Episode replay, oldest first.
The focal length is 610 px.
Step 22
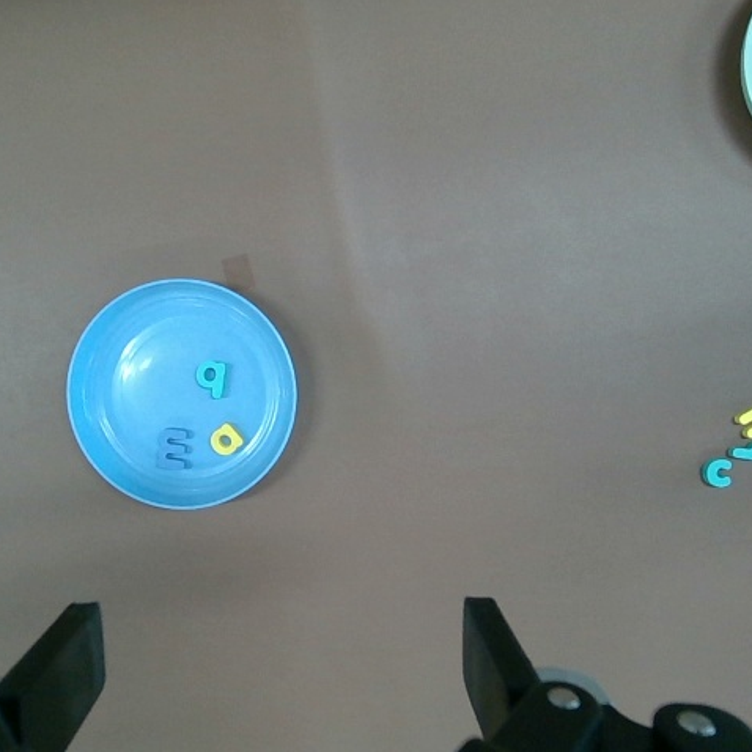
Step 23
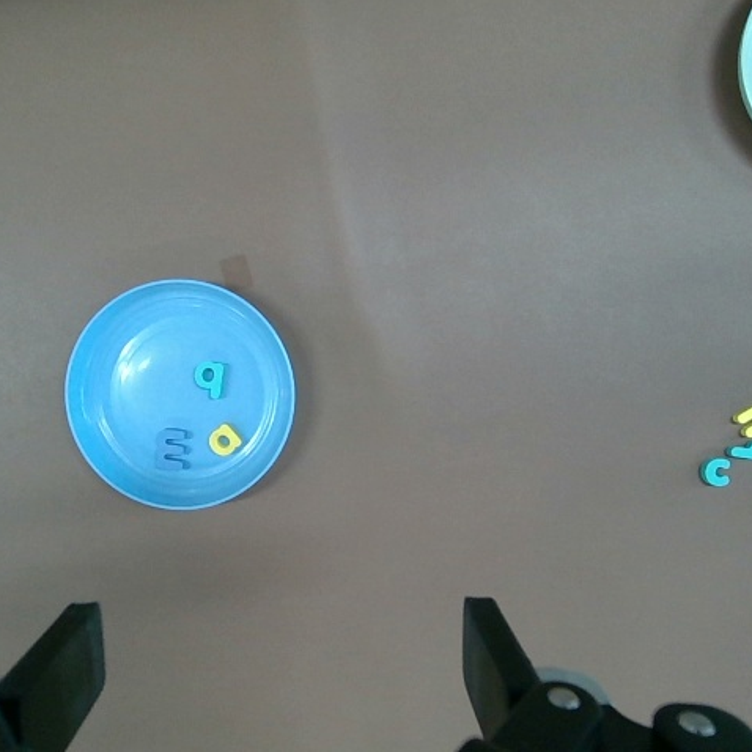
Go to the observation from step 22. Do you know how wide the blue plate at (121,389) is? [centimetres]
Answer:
The blue plate at (121,389): about 19.9 cm.
